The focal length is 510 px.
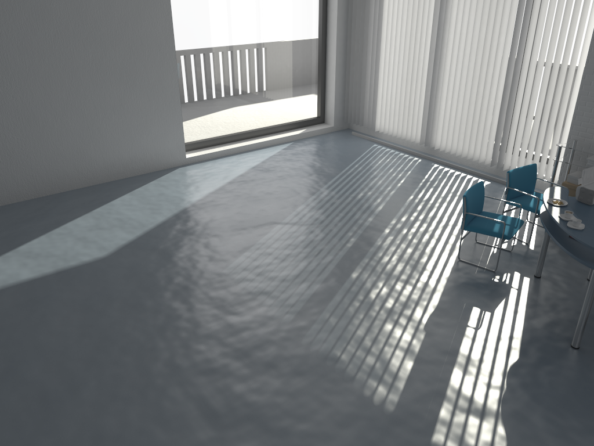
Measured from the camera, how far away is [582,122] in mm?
6137

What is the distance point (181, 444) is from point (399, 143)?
6.73m

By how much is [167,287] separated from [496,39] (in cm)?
534

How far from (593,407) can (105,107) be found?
6359mm

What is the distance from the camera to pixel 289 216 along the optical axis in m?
6.24

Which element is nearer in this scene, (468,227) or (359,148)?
(468,227)

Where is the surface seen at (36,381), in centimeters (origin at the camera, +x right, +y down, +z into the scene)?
(-188, 115, 372)

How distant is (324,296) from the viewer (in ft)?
15.4

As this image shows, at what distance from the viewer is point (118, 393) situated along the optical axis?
3617mm

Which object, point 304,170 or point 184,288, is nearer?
point 184,288

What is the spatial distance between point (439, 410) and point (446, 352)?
0.63 metres

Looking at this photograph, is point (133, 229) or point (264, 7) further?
point (264, 7)

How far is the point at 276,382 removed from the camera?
371 centimetres

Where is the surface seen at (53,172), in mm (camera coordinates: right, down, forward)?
(-3211, -662, 6789)

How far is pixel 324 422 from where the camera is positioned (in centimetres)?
338

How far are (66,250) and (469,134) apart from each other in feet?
18.6

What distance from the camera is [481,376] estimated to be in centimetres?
376

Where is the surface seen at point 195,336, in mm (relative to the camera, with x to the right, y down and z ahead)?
(-827, 921, 4179)

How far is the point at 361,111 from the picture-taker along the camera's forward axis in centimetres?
916

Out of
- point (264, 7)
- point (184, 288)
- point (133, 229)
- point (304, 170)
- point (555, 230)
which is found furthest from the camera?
point (264, 7)

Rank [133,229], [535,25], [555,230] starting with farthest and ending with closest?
1. [535,25]
2. [133,229]
3. [555,230]

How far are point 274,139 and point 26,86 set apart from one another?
3.87 m

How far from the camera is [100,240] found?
570 centimetres
